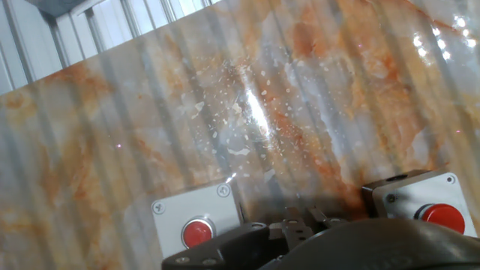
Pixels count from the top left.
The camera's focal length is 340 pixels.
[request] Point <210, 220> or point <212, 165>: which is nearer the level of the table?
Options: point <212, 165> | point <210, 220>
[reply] point <212, 165>
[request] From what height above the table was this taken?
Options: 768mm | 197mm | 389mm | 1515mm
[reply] 389mm
